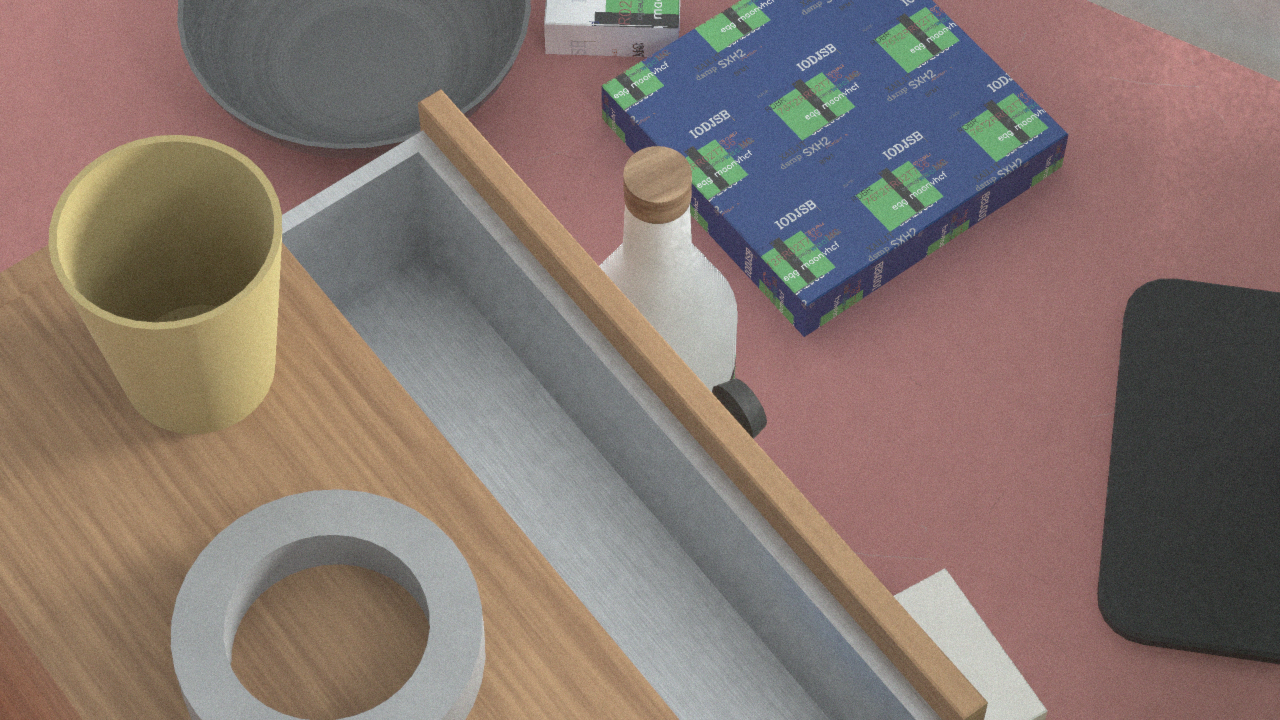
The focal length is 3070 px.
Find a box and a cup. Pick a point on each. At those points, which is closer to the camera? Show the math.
Box: pixel (835, 140), depth ≈ 168.3 cm
Cup: pixel (175, 264), depth ≈ 120.5 cm
Compare the depths: 120.5 < 168.3
Closer to the camera: cup
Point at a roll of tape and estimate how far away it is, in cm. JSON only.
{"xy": [316, 542], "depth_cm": 115.4}
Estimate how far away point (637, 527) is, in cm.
130.9
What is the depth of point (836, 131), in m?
1.686
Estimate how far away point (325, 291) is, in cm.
134.7
